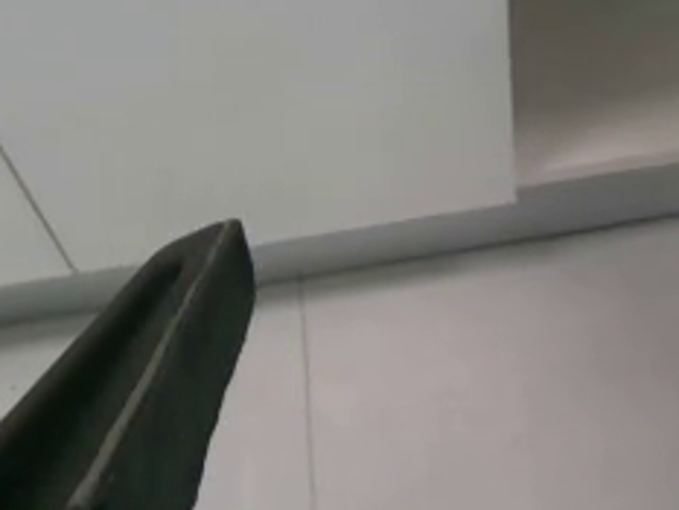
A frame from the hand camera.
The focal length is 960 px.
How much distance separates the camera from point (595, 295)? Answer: About 86.4 cm
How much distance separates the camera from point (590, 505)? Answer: About 73.0 cm
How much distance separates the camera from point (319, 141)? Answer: About 75.3 cm
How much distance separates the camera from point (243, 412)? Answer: About 84.2 cm
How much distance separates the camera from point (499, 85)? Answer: About 72.4 cm
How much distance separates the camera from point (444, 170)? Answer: About 78.4 cm
